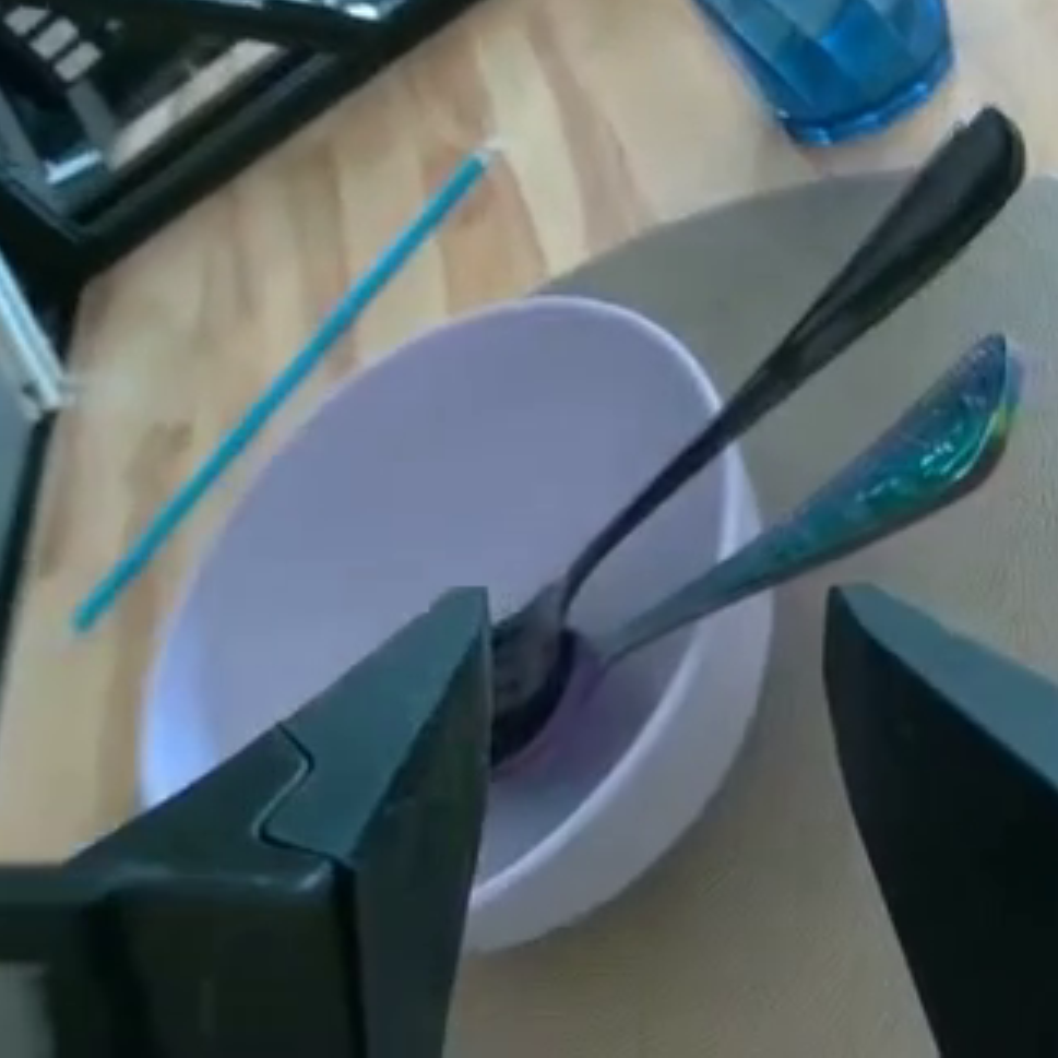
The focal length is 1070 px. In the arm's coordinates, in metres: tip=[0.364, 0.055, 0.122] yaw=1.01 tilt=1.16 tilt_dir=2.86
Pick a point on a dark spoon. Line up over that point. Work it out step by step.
Dark spoon: pixel (895, 250)
Going straight down, the gripper lands at: (1043, 973)
Offset right in the picture ≈ 0.028 m (measured in the arm's xy plane; from this camera angle, the point appears left of the landing spot)
Offset up in the picture ≈ 0.076 m
Picture right, in the arm's axes = (cos(yaw), sin(yaw)) = (cos(1.01), sin(1.01)) = (0.532, 0.847)
Picture up, in the arm's axes = (-sin(yaw), cos(yaw)) = (-0.847, 0.532)
Move = offset right × picture right + offset up × picture up = 0.028 × (0.532, 0.847) + 0.076 × (-0.847, 0.532) = (-0.049, 0.064) m
New position = tip + move = (0.364, 0.055) + (-0.049, 0.064) = (0.315, 0.119) m
Length of the move = √((-0.049)² + 0.064²) = 0.081 m
Lined up before moving (within 0.02 m)? 0.081 ≥ 0.02, so no
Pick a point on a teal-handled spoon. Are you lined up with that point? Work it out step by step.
Teal-handled spoon: pixel (869, 502)
Going straight down, the gripper lands at: (1043, 973)
Offset right in the picture ≈ 0.016 m (measured in the arm's xy plane; from this camera angle, the point appears left of the landing spot)
Offset up in the picture ≈ 0.027 m
Picture right, in the arm's axes = (cos(yaw), sin(yaw)) = (cos(1.01), sin(1.01)) = (0.532, 0.847)
Picture up, in the arm's axes = (-sin(yaw), cos(yaw)) = (-0.847, 0.532)
Move = offset right × picture right + offset up × picture up = 0.016 × (0.532, 0.847) + 0.027 × (-0.847, 0.532) = (-0.014, 0.028) m
New position = tip + move = (0.364, 0.055) + (-0.014, 0.028) = (0.350, 0.083) m
Length of the move = √((-0.014)² + 0.028²) = 0.031 m
Lined up (within 0.02 m)? 0.031 ≥ 0.02, so no
